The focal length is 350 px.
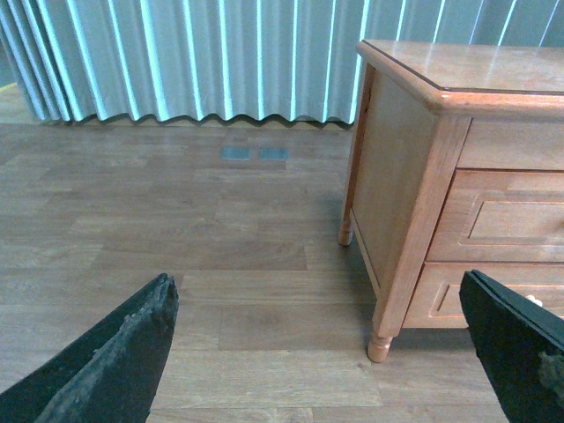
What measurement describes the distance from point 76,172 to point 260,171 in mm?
705

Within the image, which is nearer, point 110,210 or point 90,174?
point 110,210

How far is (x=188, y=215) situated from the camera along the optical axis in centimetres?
109.5

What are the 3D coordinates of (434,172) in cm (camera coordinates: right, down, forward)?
(18.3, -5.3, 42.0)

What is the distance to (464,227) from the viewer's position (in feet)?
1.561

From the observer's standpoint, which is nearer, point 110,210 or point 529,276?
point 529,276

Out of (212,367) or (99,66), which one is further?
(99,66)

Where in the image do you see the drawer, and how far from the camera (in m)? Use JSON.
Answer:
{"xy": [520, 221], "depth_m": 0.474}

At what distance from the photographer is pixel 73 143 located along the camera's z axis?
1582 mm

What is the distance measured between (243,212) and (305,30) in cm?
102.6

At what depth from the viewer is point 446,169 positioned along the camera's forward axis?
0.417 metres

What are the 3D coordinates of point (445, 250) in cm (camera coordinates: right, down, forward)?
(23.3, 4.9, 49.8)

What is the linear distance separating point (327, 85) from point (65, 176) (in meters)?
1.236

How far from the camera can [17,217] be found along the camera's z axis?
1.070 m

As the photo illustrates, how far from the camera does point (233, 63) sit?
1.680 meters

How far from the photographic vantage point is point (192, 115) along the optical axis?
5.979ft

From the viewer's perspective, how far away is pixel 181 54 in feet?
5.352
